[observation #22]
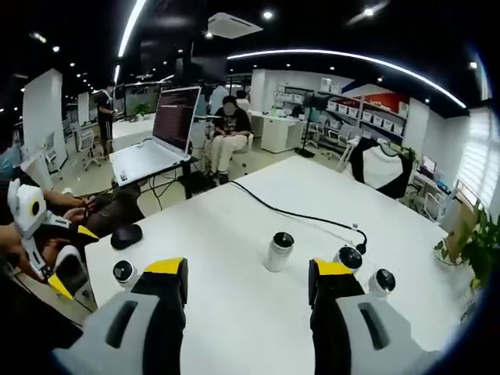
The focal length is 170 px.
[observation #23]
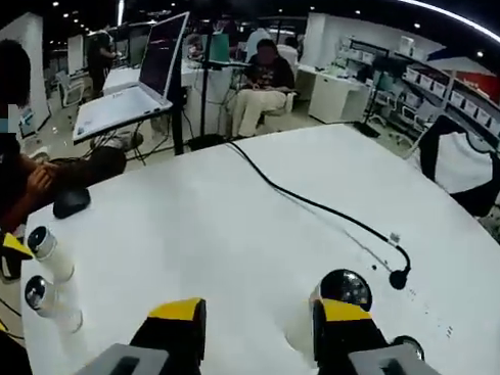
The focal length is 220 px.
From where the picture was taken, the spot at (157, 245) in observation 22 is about 34.6 centimeters away.
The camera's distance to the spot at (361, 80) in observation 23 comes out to 420.1 centimeters.
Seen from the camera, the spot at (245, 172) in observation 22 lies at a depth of 247.2 centimeters.
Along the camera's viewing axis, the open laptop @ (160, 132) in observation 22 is 61.1 centimeters out.
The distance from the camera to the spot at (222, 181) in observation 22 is 204.7 centimeters.
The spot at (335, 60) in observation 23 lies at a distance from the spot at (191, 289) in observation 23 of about 590.1 centimeters.
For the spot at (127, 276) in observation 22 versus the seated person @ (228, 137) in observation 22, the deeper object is the seated person @ (228, 137) in observation 22.
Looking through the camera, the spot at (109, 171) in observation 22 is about 209.8 centimeters away.
